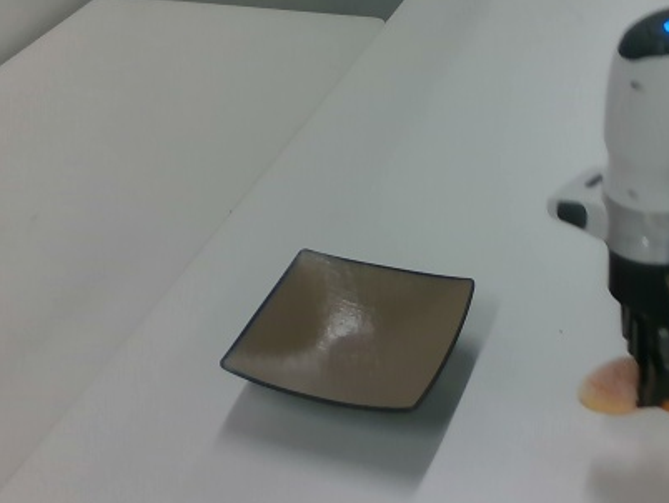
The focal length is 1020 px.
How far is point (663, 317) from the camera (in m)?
0.81
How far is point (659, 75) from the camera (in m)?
0.69
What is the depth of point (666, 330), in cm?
81.8
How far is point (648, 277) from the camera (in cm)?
78.8
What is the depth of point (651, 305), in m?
0.80
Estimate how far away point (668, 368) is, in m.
0.81
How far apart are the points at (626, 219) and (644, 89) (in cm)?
11.0
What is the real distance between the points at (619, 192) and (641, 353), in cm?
16.8
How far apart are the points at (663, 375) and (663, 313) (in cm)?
4.9
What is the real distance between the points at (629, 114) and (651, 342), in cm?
20.9
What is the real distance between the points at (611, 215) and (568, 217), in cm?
5.1
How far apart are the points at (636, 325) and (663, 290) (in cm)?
5.5
